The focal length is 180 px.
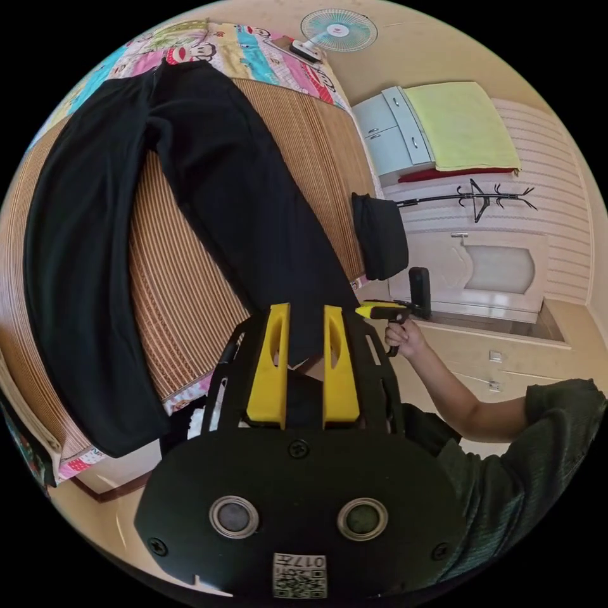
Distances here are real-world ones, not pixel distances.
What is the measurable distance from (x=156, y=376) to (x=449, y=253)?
2.066 meters

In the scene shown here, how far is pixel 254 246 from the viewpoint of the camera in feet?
1.007

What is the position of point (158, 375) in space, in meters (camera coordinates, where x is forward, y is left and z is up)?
(0.223, 0.243, -0.109)

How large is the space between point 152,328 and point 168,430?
19.3 cm

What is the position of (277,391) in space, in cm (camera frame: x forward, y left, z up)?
(6.8, 1.2, -3.4)

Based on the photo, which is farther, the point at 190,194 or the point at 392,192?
the point at 392,192

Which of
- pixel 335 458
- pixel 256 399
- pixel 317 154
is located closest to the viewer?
pixel 335 458

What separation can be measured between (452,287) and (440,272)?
0.202m

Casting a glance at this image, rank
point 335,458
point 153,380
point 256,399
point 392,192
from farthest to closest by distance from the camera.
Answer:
1. point 392,192
2. point 153,380
3. point 256,399
4. point 335,458

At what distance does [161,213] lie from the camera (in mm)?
205

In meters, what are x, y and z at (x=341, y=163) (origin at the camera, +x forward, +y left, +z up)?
(0.452, -0.114, 0.472)

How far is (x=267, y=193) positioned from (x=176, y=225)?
0.180 m

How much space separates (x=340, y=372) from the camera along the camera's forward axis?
7.7 centimetres

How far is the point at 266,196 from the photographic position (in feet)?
0.989

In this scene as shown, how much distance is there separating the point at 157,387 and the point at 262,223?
347mm

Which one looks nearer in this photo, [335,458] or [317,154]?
[335,458]

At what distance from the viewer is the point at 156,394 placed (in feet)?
0.700

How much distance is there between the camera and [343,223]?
487 millimetres

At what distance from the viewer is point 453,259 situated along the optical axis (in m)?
1.320

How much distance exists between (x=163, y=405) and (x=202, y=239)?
0.294 meters

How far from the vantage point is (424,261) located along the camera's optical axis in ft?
5.127

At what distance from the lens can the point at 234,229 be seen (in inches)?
11.04
